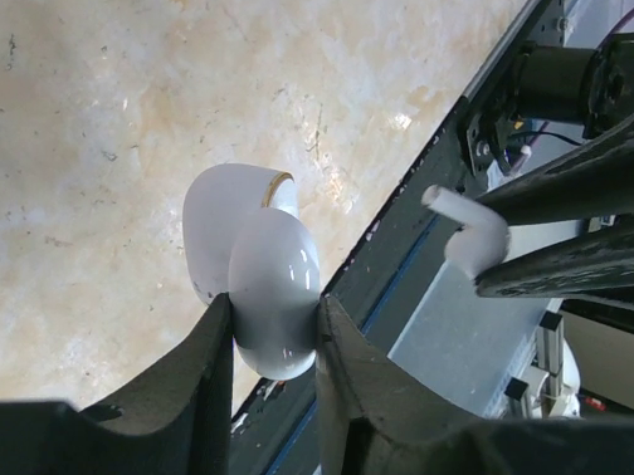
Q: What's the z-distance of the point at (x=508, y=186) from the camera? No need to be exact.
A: The camera is 15 centimeters from the point at (x=508, y=186).
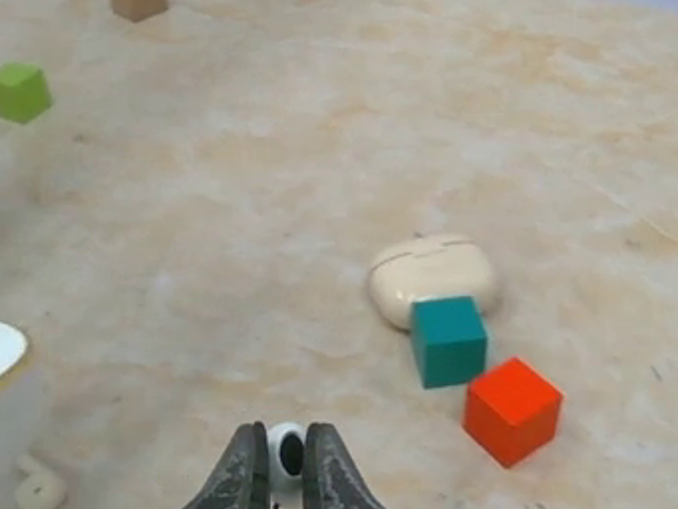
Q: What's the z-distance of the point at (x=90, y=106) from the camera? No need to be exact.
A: The camera is 54 centimeters from the point at (x=90, y=106).
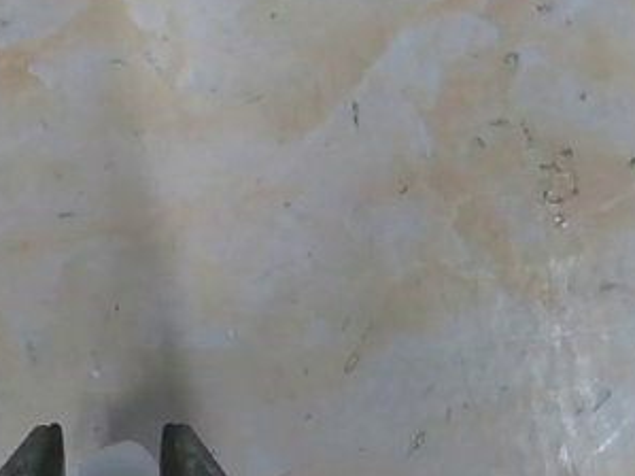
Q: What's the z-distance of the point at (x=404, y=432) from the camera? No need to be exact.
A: The camera is 16 centimeters from the point at (x=404, y=432).
